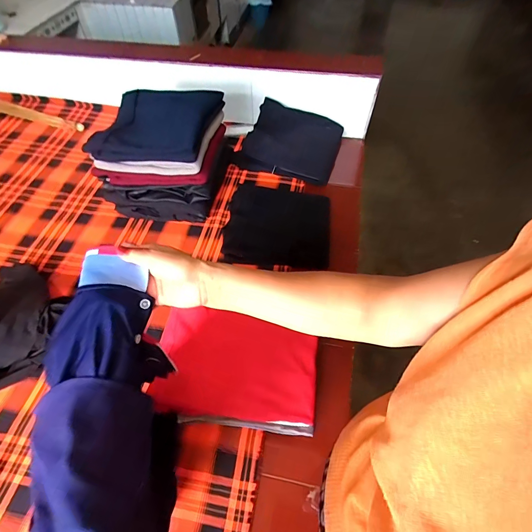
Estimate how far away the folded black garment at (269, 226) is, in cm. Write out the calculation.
Opposite edges: (223, 229), (330, 228)
Actual size ≈ 33.2 cm
Size in the image = sqrt((330 - 223)^2 + (229 - 228)^2) = 107 px
Focal length ≈ 340 px
Distance from the camera = focal length * actual size / size in the image = 340 * 33.2 / 107 = 105.5 cm
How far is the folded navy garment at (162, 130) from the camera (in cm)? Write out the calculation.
Opposite edges: (83, 150), (223, 94)
Actual size ≈ 42.1 cm
Size in the image = sqrt((223 - 83)^2 + (150 - 94)^2) = 151 px
Distance from the camera = focal length * actual size / size in the image = 340 * 42.1 / 151 = 94.8 cm
